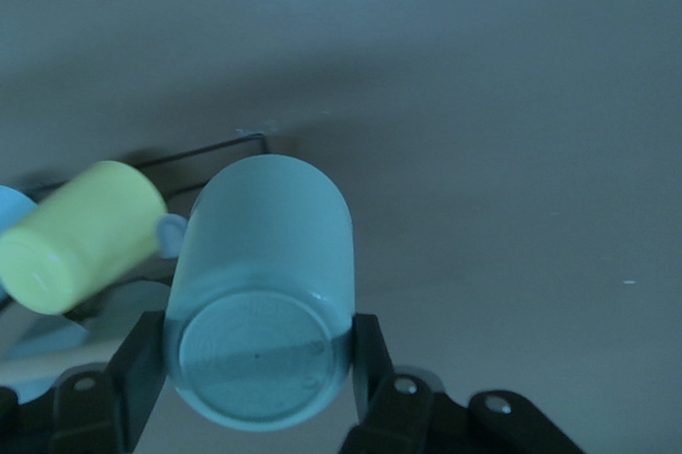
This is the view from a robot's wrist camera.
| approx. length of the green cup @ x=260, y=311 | 10 centimetres. |
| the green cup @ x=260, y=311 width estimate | 5 centimetres. |
